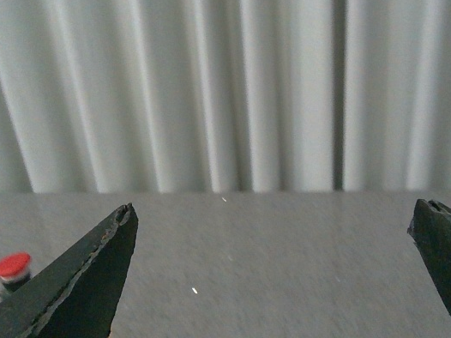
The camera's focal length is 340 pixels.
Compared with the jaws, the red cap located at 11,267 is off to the left.
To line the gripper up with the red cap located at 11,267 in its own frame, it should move 27 cm to the left and 25 cm down.
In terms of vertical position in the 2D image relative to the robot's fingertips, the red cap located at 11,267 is further down.
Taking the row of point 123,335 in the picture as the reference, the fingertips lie above it.
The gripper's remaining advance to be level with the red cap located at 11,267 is 18 cm.
